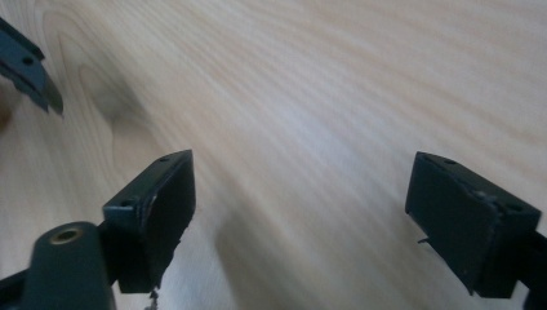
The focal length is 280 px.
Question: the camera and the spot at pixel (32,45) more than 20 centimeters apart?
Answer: Nope

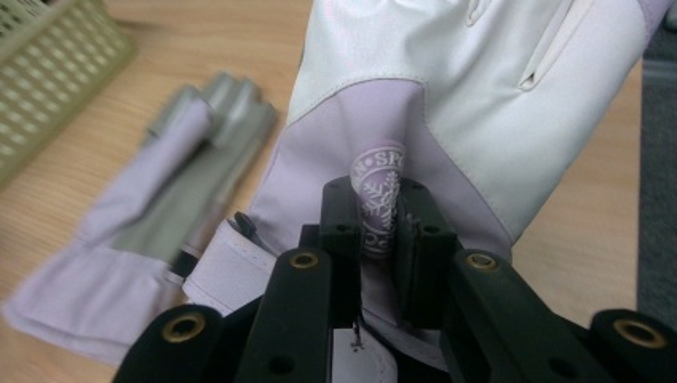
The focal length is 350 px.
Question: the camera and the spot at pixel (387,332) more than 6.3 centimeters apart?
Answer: Yep

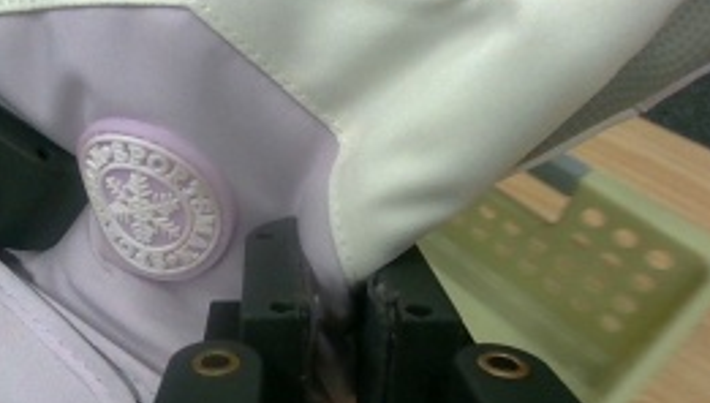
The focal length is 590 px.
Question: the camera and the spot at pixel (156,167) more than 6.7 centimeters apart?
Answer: Yep

